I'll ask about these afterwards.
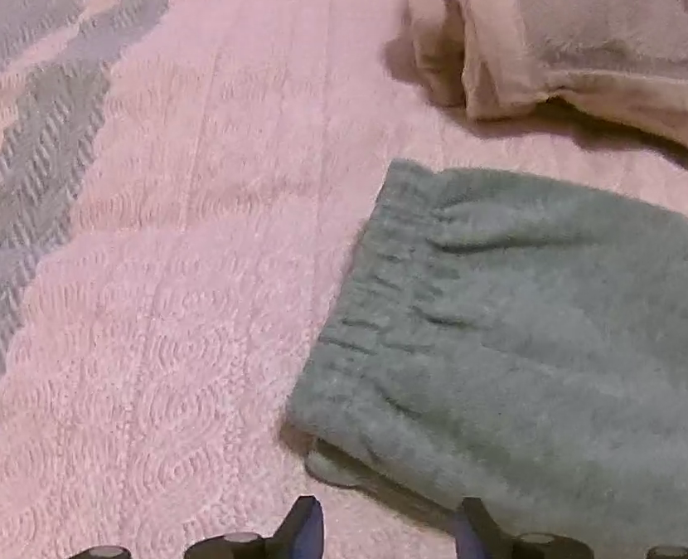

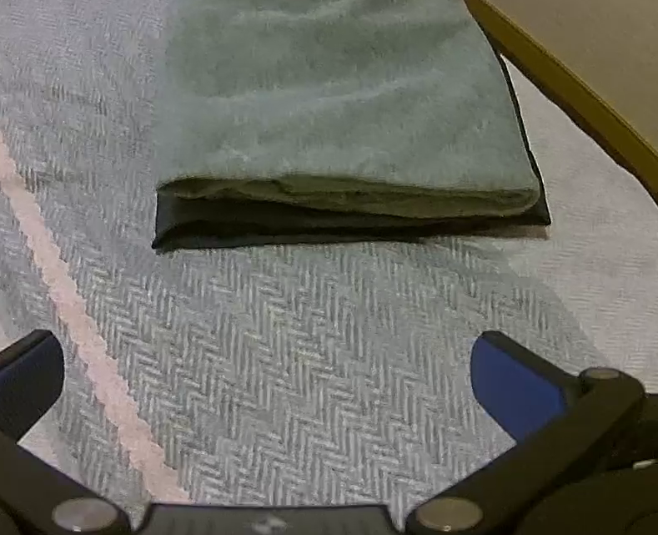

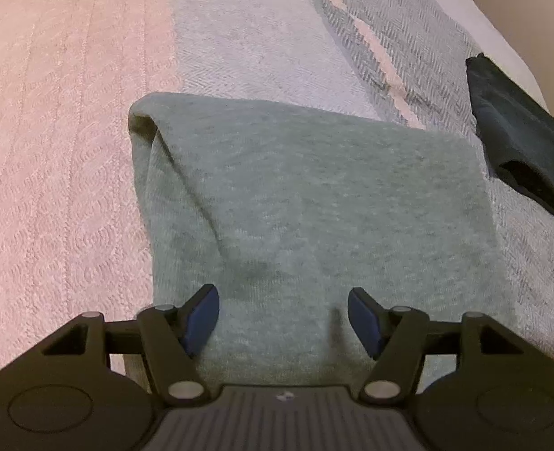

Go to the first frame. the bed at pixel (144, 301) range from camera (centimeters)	28.3
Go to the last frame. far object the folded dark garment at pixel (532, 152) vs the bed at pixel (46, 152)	folded dark garment
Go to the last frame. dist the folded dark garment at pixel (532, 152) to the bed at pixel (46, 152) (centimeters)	55.8
